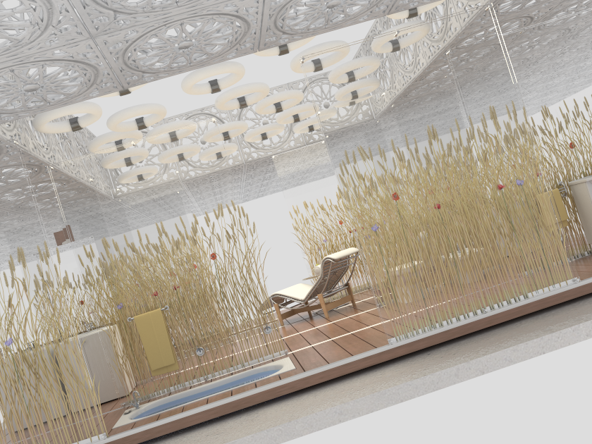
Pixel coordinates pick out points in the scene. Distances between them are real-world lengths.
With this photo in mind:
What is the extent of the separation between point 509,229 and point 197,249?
120 inches

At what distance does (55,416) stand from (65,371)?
0.38 metres

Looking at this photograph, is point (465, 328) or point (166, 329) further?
point (166, 329)

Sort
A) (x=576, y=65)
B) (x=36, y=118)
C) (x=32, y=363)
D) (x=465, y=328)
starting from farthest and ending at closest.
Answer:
(x=576, y=65) > (x=36, y=118) > (x=465, y=328) > (x=32, y=363)

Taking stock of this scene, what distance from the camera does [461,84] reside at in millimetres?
5583

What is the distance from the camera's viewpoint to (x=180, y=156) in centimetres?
654

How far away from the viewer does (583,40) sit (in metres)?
7.07

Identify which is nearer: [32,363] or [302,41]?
[32,363]

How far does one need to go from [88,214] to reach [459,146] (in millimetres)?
3725

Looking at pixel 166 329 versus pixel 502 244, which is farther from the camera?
pixel 166 329

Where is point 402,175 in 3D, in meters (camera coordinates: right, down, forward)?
(0.93, -0.41, 5.47)

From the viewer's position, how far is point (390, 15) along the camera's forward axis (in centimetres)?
642

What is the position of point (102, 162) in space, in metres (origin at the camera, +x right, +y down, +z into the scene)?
(-2.00, -0.62, 6.45)

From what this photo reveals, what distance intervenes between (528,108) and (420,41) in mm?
2035

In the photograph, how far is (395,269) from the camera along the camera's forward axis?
213 inches

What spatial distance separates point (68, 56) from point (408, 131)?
2832mm

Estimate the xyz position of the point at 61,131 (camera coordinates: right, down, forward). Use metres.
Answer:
(-2.55, -0.98, 6.77)

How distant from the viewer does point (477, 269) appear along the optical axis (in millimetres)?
5484

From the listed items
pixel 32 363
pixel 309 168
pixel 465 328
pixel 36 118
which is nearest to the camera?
pixel 32 363

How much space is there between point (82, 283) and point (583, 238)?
5818 mm

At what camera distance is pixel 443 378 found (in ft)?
15.4

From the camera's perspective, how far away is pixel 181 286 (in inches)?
254

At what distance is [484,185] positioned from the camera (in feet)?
18.2
